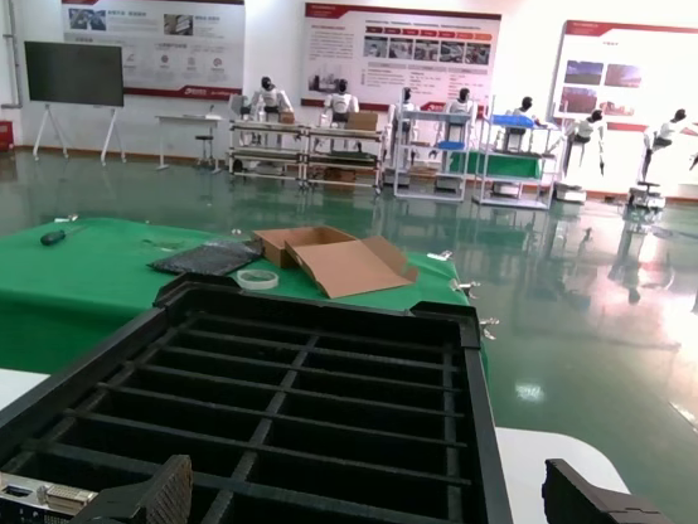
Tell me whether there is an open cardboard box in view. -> Yes, an open cardboard box is in view.
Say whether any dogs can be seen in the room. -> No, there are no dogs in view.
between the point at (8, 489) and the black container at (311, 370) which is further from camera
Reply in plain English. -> The black container lies farther out.
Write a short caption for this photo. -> Robotics workspace with a divided black crate
